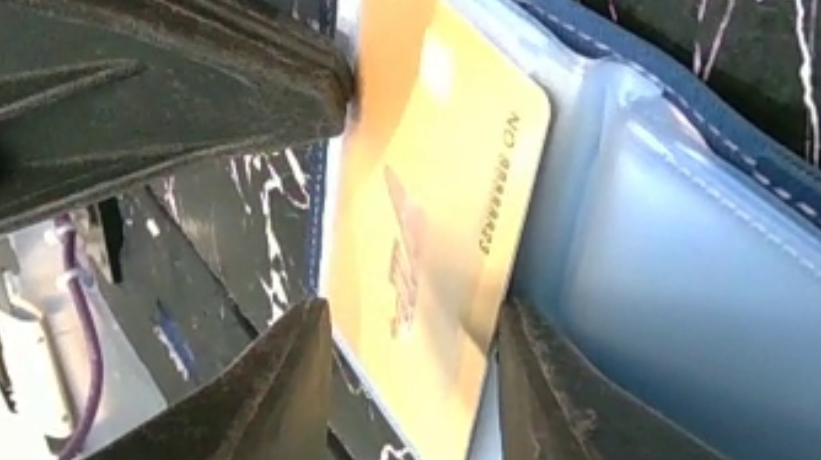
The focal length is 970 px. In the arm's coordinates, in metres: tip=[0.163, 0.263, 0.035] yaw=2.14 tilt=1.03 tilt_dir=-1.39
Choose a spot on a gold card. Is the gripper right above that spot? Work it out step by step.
Gold card: pixel (446, 141)
Going straight down, the gripper lands at: (459, 303)
Error right in the image ~ -0.009 m
Error up in the image ~ 0.025 m
Image right, in the arm's axes = (cos(yaw), sin(yaw)) = (cos(2.14), sin(2.14)) = (-0.539, 0.842)
Image up, in the arm's axes = (-sin(yaw), cos(yaw)) = (-0.842, -0.539)
Move = error right * image right + error up * image up = -0.009 * (-0.539, 0.842) + 0.025 * (-0.842, -0.539) = (-0.016, -0.021) m
Target = tip + move = (0.163, 0.263) + (-0.016, -0.021) = (0.147, 0.242) m
Length of the move = sqrt((-0.016)**2 + (-0.021)**2) = 0.026 m
Lined up (within 0.02 m)? 0.026 >= 0.02, so no
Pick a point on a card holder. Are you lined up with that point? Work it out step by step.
Card holder: pixel (773, 313)
Going straight down, the gripper lands at: (459, 303)
Error right in the image ~ 0.049 m
Error up in the image ~ 0.027 m
Image right, in the arm's axes = (cos(yaw), sin(yaw)) = (cos(2.14), sin(2.14)) = (-0.539, 0.842)
Image up, in the arm's axes = (-sin(yaw), cos(yaw)) = (-0.842, -0.539)
Move = error right * image right + error up * image up = 0.049 * (-0.539, 0.842) + 0.027 * (-0.842, -0.539) = (-0.049, 0.027) m
Target = tip + move = (0.163, 0.263) + (-0.049, 0.027) = (0.114, 0.290) m
Length of the move = sqrt((-0.049)**2 + 0.027**2) = 0.056 m
Lined up (within 0.02 m)? 0.056 >= 0.02, so no
